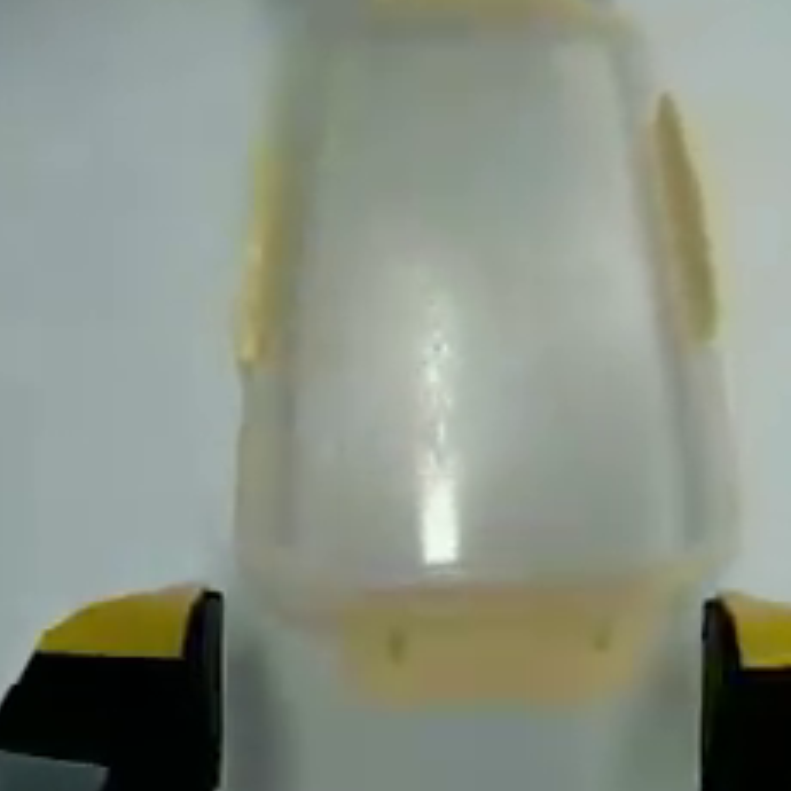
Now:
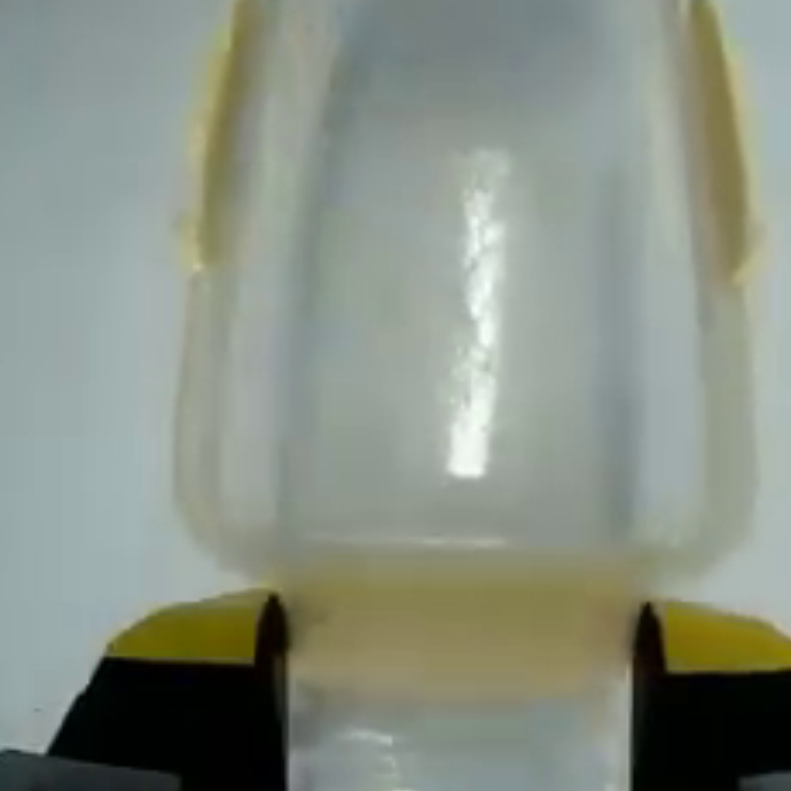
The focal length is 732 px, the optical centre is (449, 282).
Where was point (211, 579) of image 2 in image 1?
hidden
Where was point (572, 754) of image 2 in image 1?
out of view
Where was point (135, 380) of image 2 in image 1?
[27, 392]
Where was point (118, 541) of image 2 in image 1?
[12, 593]
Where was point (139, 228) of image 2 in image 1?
[33, 216]
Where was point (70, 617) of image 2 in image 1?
out of view
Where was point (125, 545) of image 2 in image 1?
[20, 597]
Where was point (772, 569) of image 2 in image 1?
out of view
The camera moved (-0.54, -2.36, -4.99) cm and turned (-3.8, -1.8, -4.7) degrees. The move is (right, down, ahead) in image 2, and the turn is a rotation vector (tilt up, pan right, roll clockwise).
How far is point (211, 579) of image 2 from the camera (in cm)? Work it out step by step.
Match in image 1: hidden, so can't triangulate
Depth ≈ 20.3 cm
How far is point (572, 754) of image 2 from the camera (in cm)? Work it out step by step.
Match in image 1: out of view, so can't triangulate
Depth ≈ 18.5 cm
